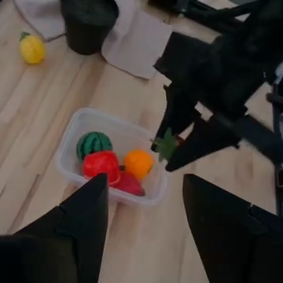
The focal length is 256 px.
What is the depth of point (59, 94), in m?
0.511
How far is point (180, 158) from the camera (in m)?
0.286
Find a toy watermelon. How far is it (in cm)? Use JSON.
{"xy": [94, 145], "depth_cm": 41.7}
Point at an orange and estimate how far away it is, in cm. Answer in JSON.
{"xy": [139, 162], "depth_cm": 44.0}
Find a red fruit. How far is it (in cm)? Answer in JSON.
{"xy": [100, 166], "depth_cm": 38.0}
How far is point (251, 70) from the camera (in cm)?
23.8
